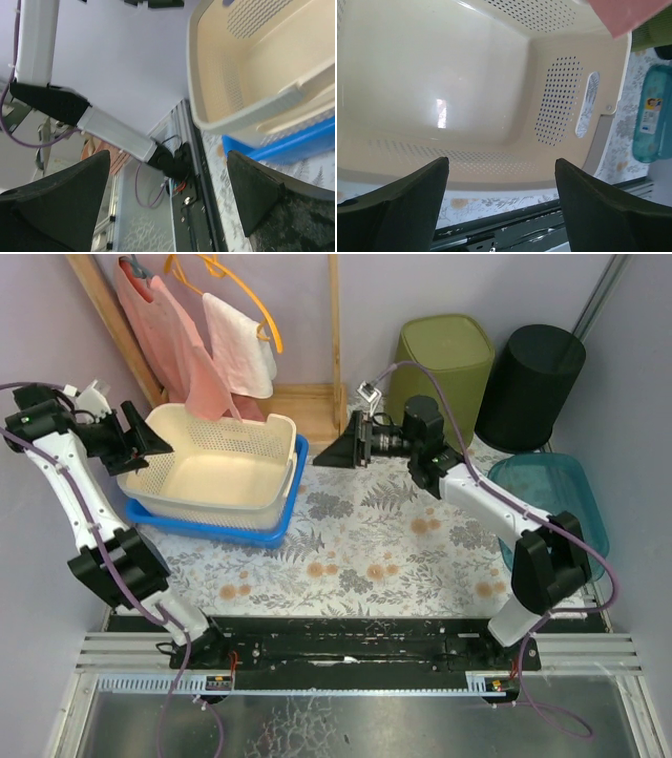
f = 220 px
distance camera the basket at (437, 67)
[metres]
roughly 0.372 meters
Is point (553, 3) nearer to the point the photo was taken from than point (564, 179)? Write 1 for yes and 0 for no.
0
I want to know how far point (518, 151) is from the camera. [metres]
roughly 0.447 meters
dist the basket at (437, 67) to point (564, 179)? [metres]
roughly 0.318 meters
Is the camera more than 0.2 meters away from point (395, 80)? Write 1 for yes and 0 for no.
1
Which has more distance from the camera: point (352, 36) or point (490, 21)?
point (490, 21)
